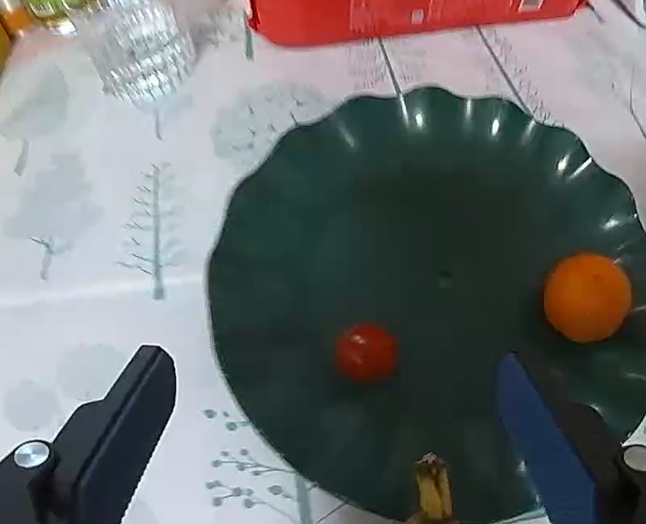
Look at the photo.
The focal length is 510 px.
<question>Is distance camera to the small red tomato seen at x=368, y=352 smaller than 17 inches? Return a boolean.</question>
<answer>true</answer>
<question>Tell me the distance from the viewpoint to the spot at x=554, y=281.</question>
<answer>9.0 inches</answer>
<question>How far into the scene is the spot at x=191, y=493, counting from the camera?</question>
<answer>8.7 inches</answer>
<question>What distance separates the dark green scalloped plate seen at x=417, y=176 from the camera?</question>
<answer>11.3 inches</answer>
